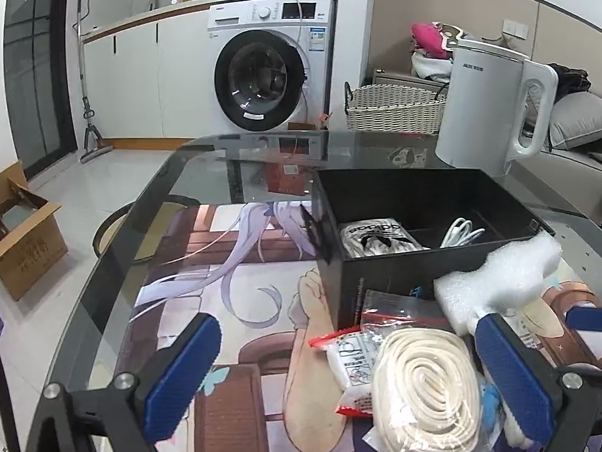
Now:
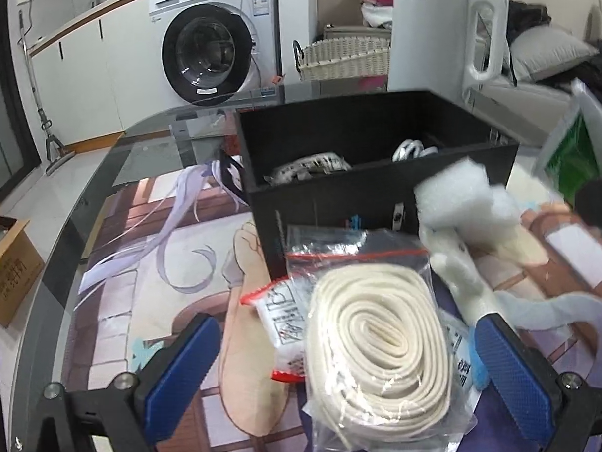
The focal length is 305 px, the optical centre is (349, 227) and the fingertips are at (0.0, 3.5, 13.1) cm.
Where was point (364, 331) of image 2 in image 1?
[421, 381]
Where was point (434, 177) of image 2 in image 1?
[482, 260]
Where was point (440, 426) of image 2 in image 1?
out of view
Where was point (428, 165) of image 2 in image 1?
[478, 250]
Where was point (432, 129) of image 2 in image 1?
[480, 208]
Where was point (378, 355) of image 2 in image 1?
[430, 400]
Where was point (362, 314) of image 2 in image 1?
[421, 368]
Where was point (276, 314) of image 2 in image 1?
[347, 360]
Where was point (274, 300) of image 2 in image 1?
[345, 348]
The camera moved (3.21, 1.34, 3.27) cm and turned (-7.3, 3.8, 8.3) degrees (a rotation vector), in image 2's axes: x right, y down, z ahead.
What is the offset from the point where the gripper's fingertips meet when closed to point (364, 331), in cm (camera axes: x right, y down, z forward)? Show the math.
Same point in image 1: (421, 381)
Lens distortion: too large to triangulate
Estimated depth ~ 12.1 cm
Right of the camera ~ 0.6 cm
Down from the camera ~ 4.3 cm
From the fingertips = (right, down, depth) - fingertips = (0.6, 4.3, 12.1) - (0.0, 3.5, 13.1) = (0.6, 0.8, -1.0) cm
Between the fingers? yes
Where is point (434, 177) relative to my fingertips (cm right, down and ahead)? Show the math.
Same point in image 1: (482, 260)
Lens distortion: too large to triangulate
Estimated depth ~ 16.4 cm
Right of the camera ~ 4.8 cm
Down from the camera ~ -2.7 cm
From the fingertips = (right, down, depth) - fingertips = (4.8, -2.7, 16.4) - (0.0, 3.5, 13.1) = (4.8, -6.2, 3.3) cm
Between the fingers? no
